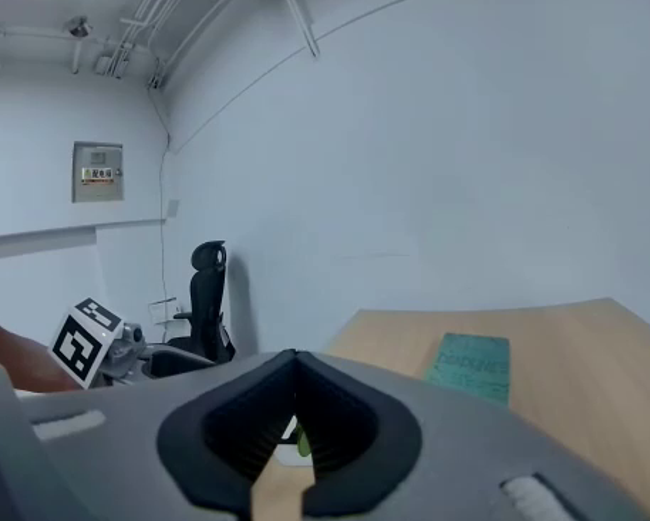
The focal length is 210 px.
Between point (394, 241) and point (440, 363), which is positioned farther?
point (394, 241)

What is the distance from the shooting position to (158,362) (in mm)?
217

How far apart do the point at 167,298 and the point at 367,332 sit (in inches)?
75.47

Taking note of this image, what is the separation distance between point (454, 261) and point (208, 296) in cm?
120.2

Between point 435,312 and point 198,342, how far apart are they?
116.6 cm

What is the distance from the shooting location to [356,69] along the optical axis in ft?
2.520

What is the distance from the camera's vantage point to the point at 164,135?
158.1 centimetres

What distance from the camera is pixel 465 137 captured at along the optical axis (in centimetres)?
65.3

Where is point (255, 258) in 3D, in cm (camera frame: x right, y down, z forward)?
(-42.5, -1.2, 126.5)

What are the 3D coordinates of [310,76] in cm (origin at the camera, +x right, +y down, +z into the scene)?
(-4.7, -92.2, 86.8)

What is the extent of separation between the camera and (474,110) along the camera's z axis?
0.611m

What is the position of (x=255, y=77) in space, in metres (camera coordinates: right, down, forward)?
(-0.398, -1.123, 1.016)

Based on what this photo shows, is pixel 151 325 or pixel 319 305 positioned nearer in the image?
pixel 319 305

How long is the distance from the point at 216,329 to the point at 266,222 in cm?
71.0

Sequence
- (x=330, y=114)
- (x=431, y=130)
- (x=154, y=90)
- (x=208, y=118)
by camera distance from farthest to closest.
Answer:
1. (x=154, y=90)
2. (x=208, y=118)
3. (x=330, y=114)
4. (x=431, y=130)

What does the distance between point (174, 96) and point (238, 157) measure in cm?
138.9

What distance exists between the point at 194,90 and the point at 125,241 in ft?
4.770

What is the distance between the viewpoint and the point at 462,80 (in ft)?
1.957

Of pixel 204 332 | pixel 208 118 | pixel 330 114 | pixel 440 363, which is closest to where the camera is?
pixel 440 363

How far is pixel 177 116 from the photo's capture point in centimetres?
148.8

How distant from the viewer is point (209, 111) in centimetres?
125.7

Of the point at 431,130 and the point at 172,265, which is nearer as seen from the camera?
the point at 431,130

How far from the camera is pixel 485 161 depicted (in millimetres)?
638
